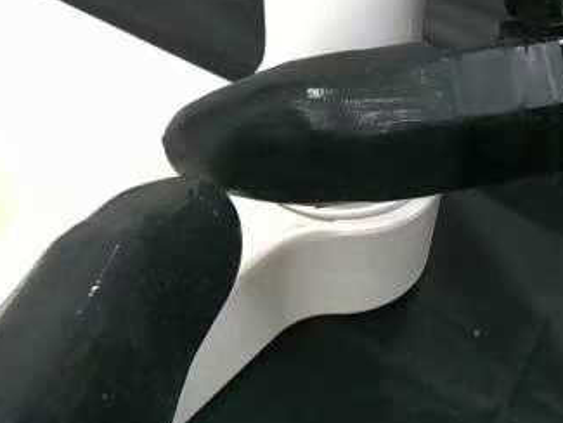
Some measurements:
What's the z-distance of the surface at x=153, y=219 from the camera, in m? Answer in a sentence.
The range from the camera to the surface at x=153, y=219 is 0.082 meters.

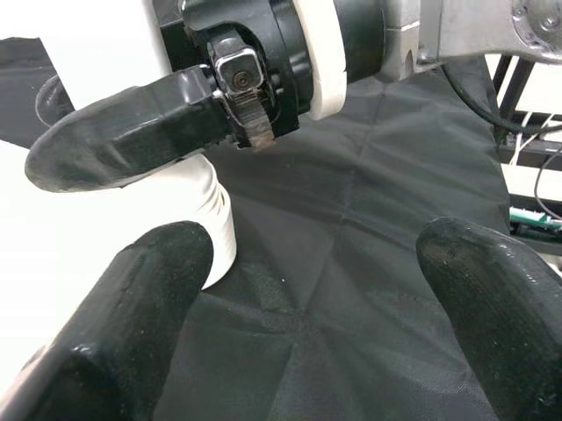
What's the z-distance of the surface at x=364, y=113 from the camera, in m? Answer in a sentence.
The range from the camera to the surface at x=364, y=113 is 0.305 meters.

